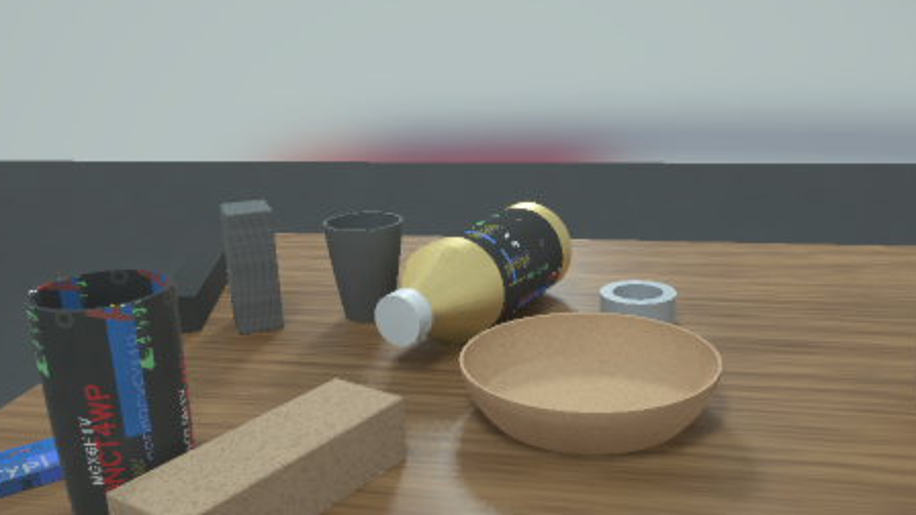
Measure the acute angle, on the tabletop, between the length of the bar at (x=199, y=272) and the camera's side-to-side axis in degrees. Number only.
86

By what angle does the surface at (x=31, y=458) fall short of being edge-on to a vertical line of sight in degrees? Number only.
89

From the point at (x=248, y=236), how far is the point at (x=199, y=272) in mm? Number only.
85

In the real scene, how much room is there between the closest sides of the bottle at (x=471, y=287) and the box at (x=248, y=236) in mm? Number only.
81

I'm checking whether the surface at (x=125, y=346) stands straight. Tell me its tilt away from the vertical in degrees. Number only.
0

